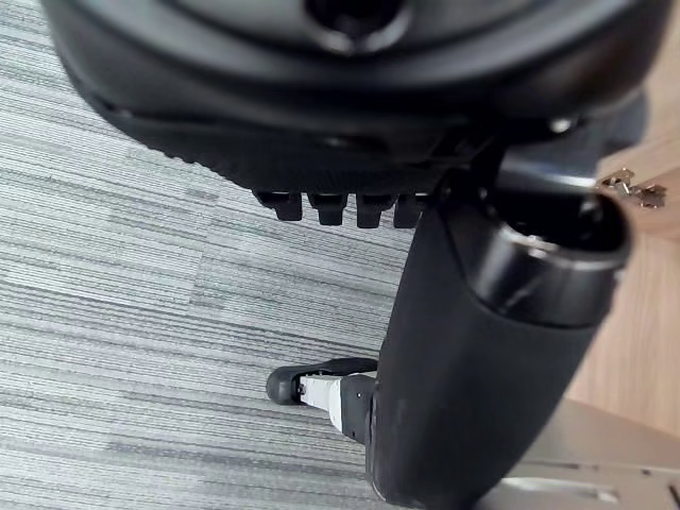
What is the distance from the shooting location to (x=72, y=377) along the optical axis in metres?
0.47

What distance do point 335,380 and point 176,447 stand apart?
0.29 m

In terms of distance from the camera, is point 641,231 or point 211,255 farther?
point 641,231

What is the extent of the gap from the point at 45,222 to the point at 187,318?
25.7cm

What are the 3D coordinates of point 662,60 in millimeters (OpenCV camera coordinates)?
(304, -208, 304)

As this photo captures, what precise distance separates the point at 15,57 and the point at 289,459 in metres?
0.80

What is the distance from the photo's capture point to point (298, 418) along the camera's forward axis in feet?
1.72

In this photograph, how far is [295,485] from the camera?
20.17 inches

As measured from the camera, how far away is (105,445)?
1.525ft

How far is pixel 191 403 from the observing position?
19.50 inches

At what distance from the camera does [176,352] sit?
50.0cm

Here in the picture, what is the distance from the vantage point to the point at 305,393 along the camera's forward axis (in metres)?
0.49

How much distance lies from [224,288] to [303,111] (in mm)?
524

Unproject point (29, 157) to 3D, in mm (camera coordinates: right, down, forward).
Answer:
(-509, -177, 488)

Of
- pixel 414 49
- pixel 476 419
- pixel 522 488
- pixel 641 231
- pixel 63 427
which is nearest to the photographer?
pixel 414 49

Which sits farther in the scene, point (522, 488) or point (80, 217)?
point (80, 217)

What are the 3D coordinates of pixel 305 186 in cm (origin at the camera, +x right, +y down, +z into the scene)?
(-1.2, -2.0, 7.5)

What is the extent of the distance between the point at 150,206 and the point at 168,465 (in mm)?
404

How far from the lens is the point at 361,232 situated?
1.916ft

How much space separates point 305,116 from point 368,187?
2.9 cm

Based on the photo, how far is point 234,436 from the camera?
50.2cm

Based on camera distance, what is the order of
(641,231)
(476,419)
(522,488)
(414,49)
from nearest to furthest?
(414,49) < (476,419) < (522,488) < (641,231)

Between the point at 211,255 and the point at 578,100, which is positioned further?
the point at 211,255
